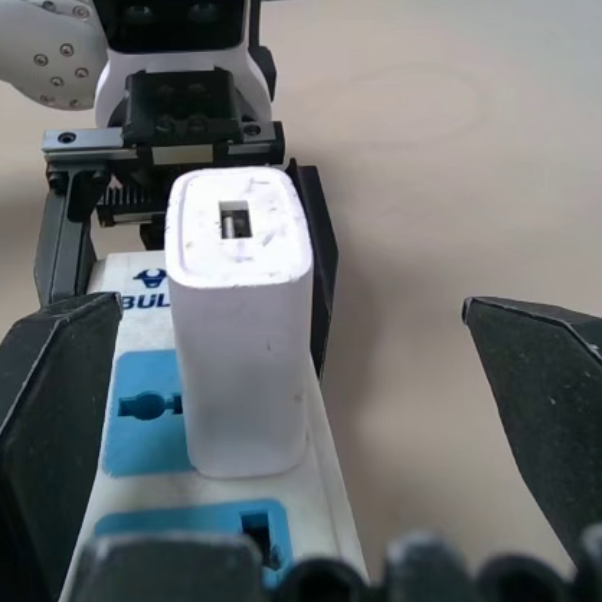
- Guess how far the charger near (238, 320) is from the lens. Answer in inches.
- 3.8 in
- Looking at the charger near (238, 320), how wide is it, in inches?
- 0.9 in
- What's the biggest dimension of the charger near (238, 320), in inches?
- 2.4 in
